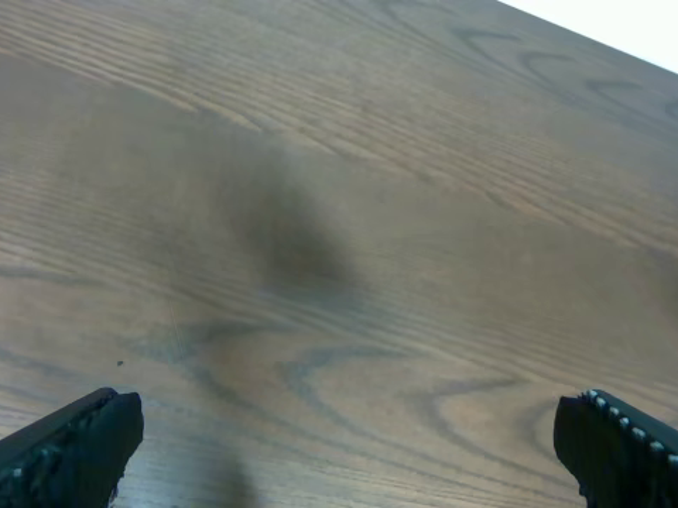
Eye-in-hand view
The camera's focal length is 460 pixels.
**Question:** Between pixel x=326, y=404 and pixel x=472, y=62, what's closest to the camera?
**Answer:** pixel x=326, y=404

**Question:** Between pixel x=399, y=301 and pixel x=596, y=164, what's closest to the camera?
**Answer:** pixel x=399, y=301

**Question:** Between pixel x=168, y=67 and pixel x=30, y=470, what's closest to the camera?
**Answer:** pixel x=30, y=470

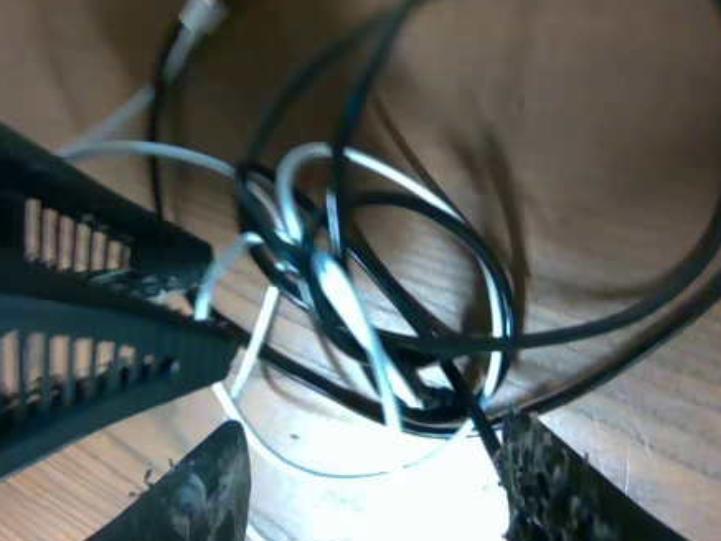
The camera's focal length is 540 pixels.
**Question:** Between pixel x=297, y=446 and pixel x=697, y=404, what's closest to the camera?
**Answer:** pixel x=697, y=404

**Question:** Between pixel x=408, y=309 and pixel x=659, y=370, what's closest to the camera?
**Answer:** pixel x=659, y=370

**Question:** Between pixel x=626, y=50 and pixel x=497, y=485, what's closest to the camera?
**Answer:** pixel x=626, y=50

